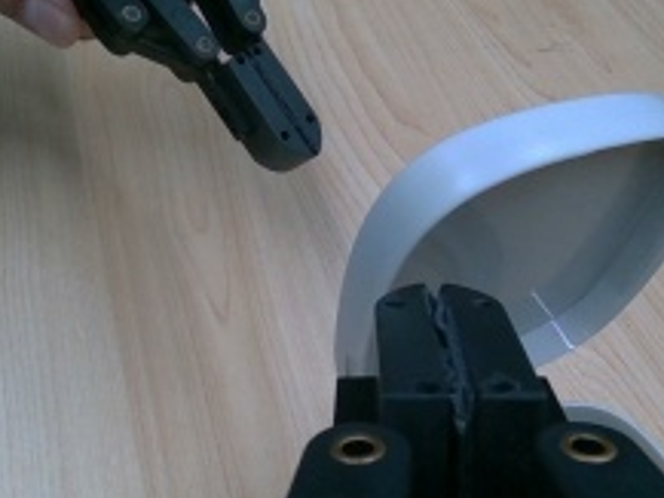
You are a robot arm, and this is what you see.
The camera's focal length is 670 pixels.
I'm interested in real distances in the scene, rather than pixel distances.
How far apart, point to point, are the spot at pixel (200, 459) and the spot at pixel (472, 410)? -> ~19.0 cm.
Let me know the depth of the spot at pixel (420, 105). -> ~38.7 cm.
Which is nearer to us in this shot, the spot at pixel (484, 481) or the spot at pixel (644, 389)? -> The spot at pixel (484, 481).
Give the depth of the spot at pixel (472, 410) relative to the camera. -> ~7.6 cm.
please estimate depth for the spot at pixel (133, 270) -> ~29.1 cm.
